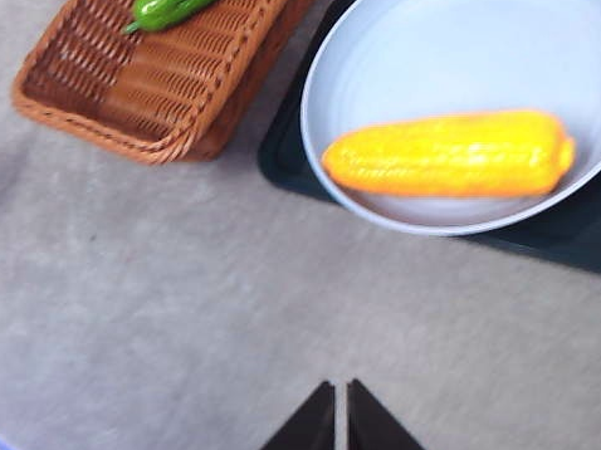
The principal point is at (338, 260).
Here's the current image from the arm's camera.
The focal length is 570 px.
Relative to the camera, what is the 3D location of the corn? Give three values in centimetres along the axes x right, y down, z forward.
(8.9, -5.4, 28.3)
